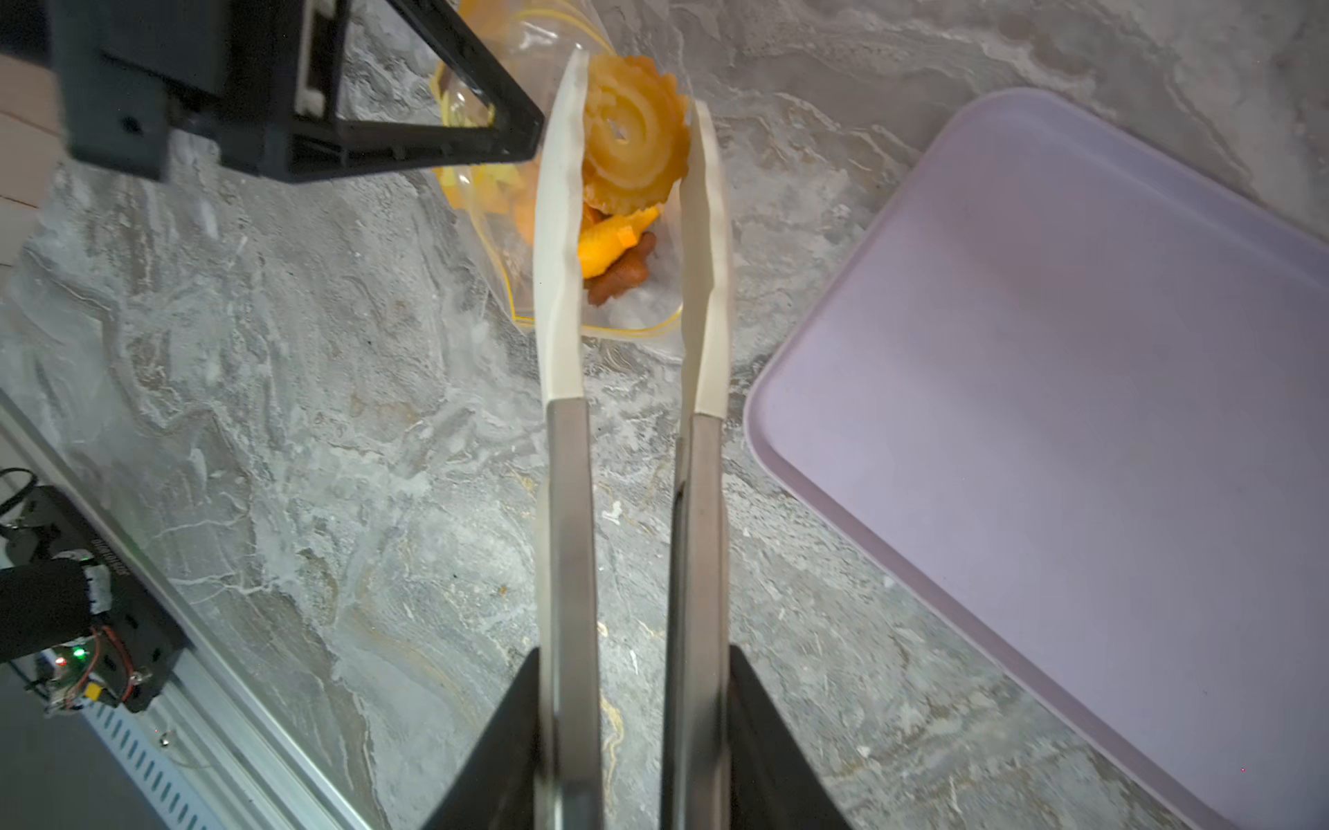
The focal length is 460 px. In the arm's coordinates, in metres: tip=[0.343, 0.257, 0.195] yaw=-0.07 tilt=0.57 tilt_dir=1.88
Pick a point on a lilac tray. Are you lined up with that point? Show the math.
Lilac tray: at (1040, 402)
Spot straight below the gripper: (720, 525)
Gap right in the picture ≈ 0.161 m
Gap up in the picture ≈ 0.066 m
Picture right, in the arm's axes = (cos(yaw), sin(yaw)) = (cos(-0.07), sin(-0.07)) = (0.998, -0.070)
Picture up, in the arm's axes = (-sin(yaw), cos(yaw)) = (0.070, 0.998)
Move = gap right · picture right + gap up · picture up = 0.161 · (0.998, -0.070) + 0.066 · (0.070, 0.998) = (0.165, 0.055) m
Target = tip + move = (0.343, 0.257) + (0.165, 0.055) = (0.508, 0.312) m
Distance to move = √(0.165² + 0.055²) = 0.174 m
Lined up (within 0.02 m)? 0.174 ≥ 0.02, so no
